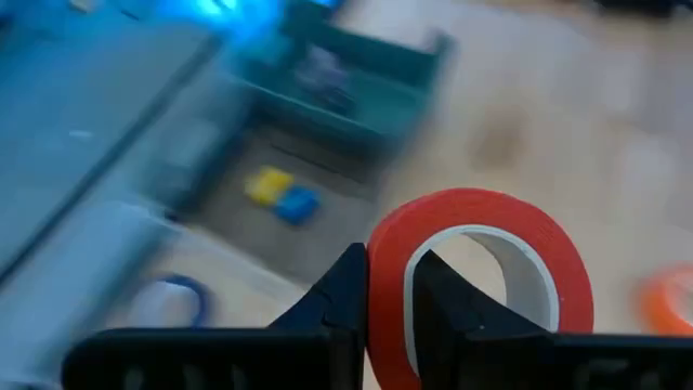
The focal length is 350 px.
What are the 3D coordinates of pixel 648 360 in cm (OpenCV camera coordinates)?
(3.0, 1.6, 3.5)

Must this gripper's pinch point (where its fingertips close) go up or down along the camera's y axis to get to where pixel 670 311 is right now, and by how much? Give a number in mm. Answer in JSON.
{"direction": "down", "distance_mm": 62}

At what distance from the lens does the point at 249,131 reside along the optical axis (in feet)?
1.302

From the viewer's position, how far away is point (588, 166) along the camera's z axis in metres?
0.338

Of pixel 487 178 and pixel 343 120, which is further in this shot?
pixel 487 178

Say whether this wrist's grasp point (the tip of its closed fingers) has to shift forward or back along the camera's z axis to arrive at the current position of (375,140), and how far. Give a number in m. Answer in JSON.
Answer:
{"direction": "forward", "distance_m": 0.203}

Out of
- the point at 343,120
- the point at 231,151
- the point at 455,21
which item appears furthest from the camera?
the point at 455,21

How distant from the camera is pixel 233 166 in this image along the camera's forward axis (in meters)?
0.394

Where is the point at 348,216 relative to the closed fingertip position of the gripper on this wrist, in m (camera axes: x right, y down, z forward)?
(-0.012, -0.002, 0.237)

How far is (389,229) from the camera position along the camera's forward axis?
0.095 metres

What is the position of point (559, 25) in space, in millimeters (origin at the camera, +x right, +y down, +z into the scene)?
(263, -217, 436)

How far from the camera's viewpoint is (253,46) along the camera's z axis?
377 millimetres

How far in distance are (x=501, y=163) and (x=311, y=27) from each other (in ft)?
0.890

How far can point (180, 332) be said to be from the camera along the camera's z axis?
3.6 centimetres

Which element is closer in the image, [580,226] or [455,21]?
[580,226]

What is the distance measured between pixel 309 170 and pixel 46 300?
24.6 centimetres

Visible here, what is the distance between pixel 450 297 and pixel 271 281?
0.273 meters

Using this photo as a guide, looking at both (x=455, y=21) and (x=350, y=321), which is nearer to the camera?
(x=350, y=321)

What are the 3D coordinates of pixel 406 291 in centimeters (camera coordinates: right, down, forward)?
(1.4, 2.4, 8.9)

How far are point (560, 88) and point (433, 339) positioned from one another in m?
0.413

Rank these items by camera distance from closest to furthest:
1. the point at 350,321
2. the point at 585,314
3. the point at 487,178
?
the point at 350,321
the point at 585,314
the point at 487,178

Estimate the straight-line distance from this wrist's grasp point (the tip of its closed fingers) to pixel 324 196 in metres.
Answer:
0.254

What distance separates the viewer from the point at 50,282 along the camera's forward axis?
26.6 centimetres

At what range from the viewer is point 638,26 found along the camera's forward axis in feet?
1.370

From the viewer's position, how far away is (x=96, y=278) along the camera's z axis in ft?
0.981

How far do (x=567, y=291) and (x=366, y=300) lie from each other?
56 mm

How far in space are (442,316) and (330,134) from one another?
0.298 metres
